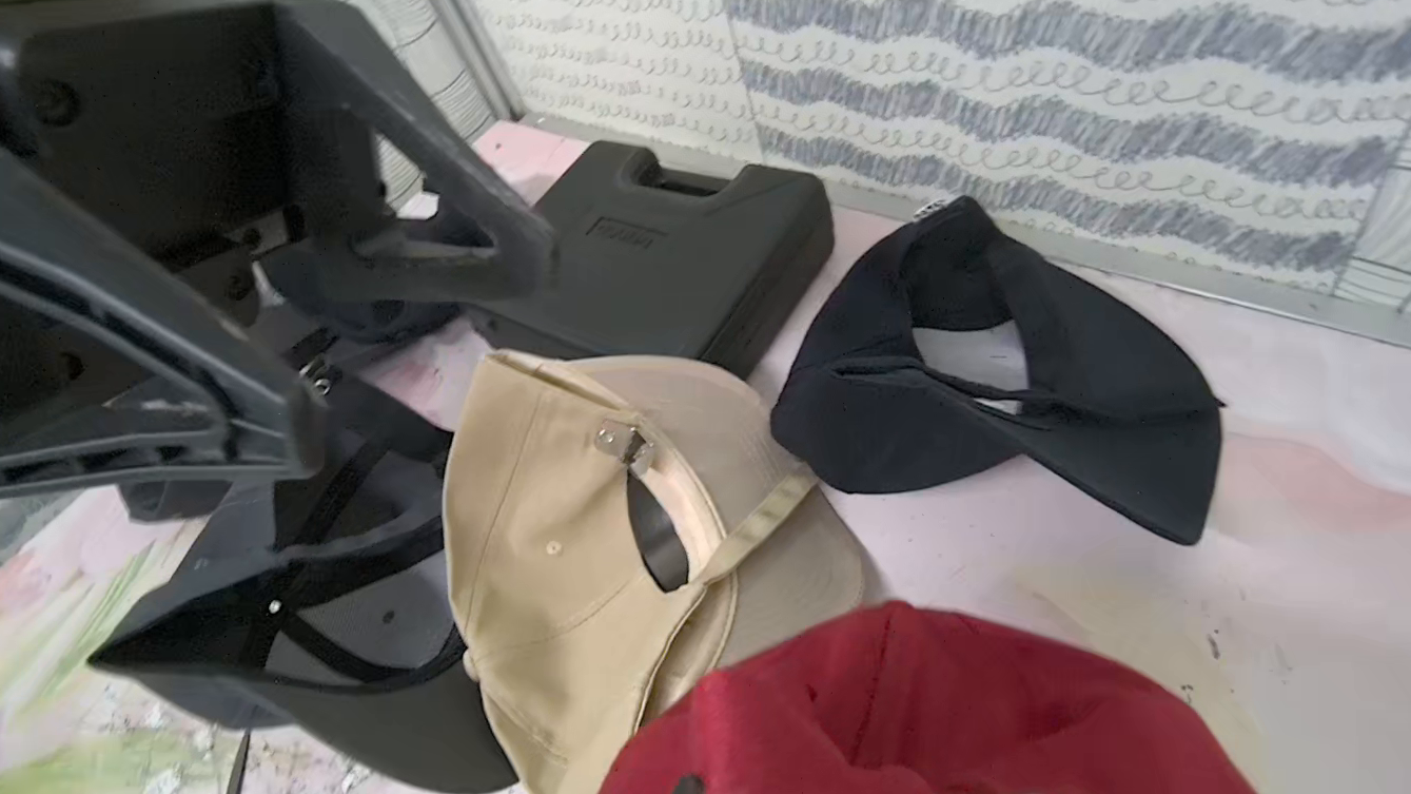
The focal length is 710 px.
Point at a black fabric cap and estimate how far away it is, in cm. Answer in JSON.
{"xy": [1116, 407], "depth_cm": 35.5}
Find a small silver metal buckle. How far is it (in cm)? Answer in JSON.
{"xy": [618, 438], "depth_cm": 37.2}
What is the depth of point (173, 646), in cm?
34.3
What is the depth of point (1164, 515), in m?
0.325
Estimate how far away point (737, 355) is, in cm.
45.5
